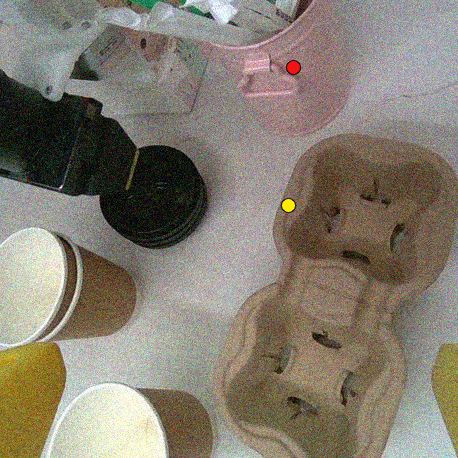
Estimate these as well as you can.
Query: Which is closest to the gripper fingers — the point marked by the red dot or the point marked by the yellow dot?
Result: The point marked by the yellow dot
